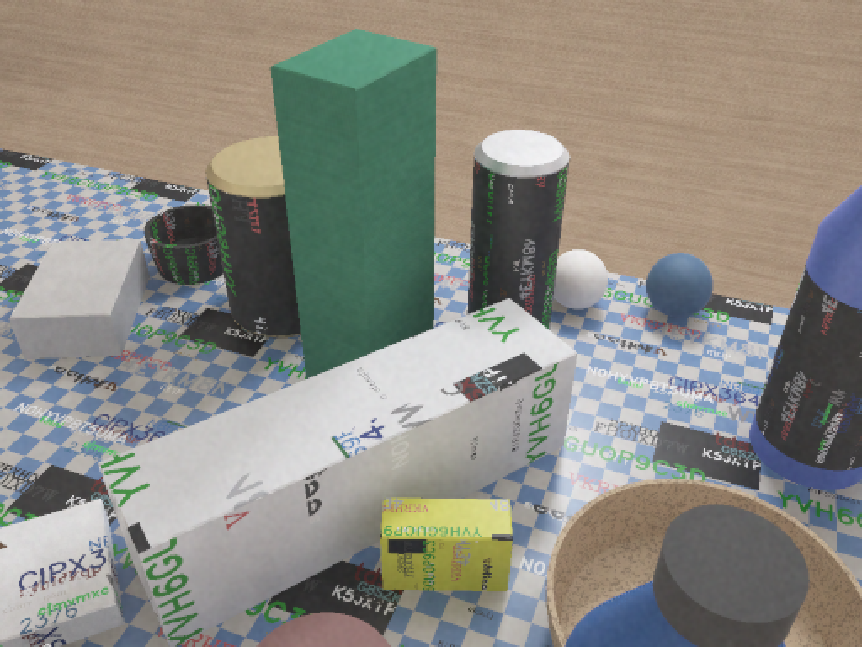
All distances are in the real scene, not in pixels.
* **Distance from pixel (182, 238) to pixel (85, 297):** 0.115 metres
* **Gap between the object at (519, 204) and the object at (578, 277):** 0.015 metres
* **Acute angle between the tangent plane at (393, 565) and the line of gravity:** 0°
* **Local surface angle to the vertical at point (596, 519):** 8°
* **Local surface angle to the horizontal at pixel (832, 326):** 90°
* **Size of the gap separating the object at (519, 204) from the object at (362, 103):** 0.025 metres
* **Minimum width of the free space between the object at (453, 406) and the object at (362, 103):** 0.025 metres
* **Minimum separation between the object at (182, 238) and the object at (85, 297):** 0.004 metres
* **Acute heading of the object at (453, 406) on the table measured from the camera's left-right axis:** 33°
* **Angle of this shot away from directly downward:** 52°
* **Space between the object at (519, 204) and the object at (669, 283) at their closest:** 0.071 metres
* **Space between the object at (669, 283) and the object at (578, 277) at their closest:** 0.026 metres
